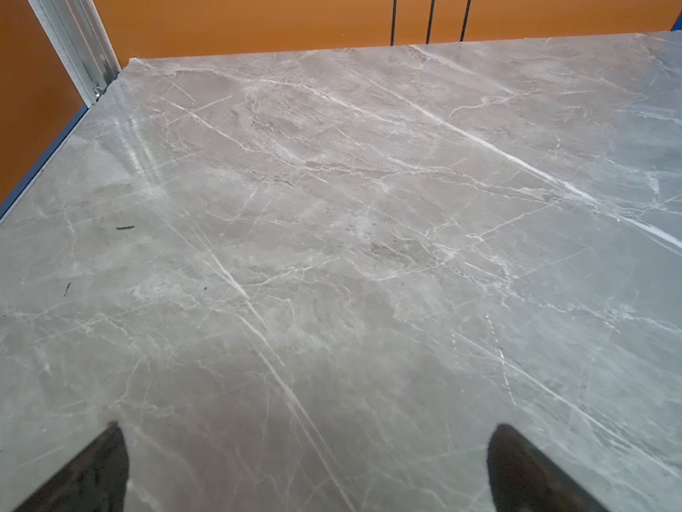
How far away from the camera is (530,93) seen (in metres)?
0.315

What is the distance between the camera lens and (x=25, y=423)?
16.6cm

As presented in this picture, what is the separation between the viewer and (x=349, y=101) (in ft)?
1.048

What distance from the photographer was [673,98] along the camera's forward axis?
0.995 ft

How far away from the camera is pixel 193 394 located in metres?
0.173

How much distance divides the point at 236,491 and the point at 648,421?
169mm

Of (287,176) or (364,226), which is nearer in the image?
(364,226)

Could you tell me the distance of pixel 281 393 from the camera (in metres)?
0.173

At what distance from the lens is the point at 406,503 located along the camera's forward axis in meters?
0.150

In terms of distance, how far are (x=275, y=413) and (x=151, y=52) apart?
417 millimetres

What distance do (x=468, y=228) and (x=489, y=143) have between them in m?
0.084

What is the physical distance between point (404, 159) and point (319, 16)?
0.703 feet

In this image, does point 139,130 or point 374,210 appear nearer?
point 374,210

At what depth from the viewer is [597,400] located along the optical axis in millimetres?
172

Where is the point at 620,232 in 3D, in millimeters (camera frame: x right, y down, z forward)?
(157, -13, 226)

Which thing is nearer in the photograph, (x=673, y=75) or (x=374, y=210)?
(x=374, y=210)

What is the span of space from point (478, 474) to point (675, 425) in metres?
0.083

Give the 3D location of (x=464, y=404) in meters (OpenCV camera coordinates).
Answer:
(0.052, 0.060, 0.171)

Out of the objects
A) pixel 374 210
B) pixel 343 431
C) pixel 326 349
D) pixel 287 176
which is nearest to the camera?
pixel 343 431

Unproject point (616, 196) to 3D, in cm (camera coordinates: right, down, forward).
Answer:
(16.8, -3.5, 24.4)

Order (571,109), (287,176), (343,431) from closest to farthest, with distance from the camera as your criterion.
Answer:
(343,431)
(287,176)
(571,109)

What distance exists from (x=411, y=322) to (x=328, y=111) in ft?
0.627

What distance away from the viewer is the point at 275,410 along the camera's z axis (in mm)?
169
